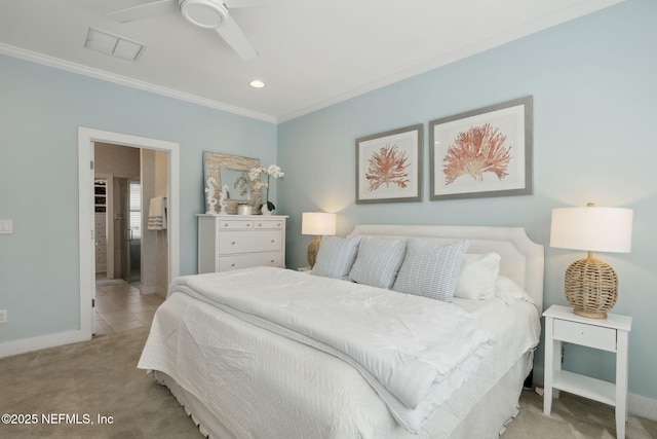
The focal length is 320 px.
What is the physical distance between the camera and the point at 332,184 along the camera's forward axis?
3.96m

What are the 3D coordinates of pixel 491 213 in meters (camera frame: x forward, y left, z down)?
(2.61, -1.31, -0.05)

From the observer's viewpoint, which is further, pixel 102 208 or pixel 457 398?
pixel 102 208

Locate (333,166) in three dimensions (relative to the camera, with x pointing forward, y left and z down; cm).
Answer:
(394, -6, -65)

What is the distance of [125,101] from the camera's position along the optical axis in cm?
340

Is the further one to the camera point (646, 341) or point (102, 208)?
point (102, 208)

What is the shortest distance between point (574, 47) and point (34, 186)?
4479mm

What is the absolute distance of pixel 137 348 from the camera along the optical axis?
2967mm

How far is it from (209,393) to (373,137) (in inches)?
108

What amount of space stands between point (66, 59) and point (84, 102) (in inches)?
14.9

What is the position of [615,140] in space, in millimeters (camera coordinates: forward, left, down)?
(2082, -1845, -508)

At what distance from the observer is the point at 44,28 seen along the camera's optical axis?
8.10 ft

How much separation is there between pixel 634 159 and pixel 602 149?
0.59 feet

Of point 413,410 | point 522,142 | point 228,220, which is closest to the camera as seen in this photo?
point 413,410

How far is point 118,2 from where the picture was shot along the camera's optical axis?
2.17m

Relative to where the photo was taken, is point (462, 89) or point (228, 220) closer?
point (462, 89)

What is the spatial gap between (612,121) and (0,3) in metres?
4.12

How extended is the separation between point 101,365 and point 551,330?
10.8 ft

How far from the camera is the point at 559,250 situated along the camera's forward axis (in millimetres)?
2268

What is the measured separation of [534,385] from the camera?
232 cm

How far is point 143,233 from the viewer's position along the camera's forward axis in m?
5.15

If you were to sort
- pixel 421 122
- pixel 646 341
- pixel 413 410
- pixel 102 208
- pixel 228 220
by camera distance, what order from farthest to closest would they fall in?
pixel 102 208
pixel 228 220
pixel 421 122
pixel 646 341
pixel 413 410

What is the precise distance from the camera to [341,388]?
107 cm
